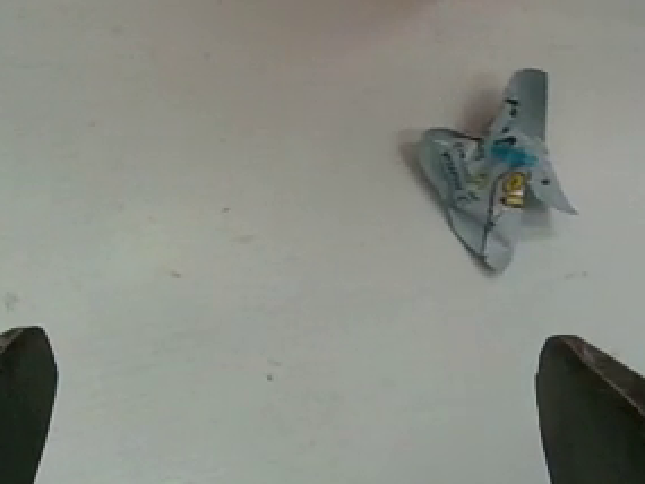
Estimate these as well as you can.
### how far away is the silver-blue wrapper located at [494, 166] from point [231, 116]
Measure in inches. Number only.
5.6

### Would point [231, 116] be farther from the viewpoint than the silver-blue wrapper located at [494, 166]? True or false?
False.

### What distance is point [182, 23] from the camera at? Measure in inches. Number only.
15.2

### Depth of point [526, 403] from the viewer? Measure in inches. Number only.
17.8

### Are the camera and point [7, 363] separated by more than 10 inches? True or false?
False.

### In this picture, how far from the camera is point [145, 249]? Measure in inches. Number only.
13.9

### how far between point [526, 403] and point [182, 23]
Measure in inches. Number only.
9.9

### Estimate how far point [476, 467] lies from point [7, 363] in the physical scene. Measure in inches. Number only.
13.0

